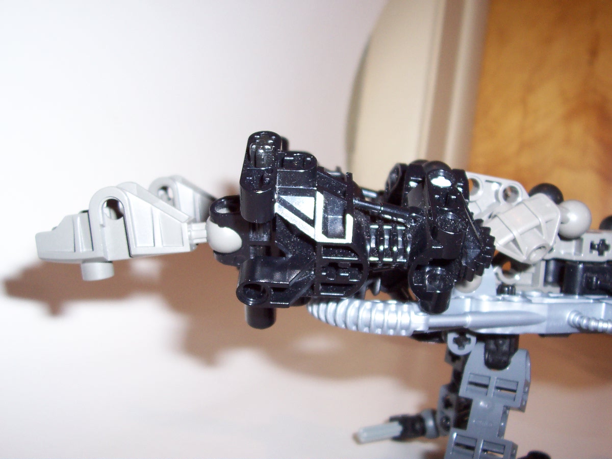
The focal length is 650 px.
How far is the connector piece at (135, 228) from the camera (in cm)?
15.9
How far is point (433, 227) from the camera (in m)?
0.162
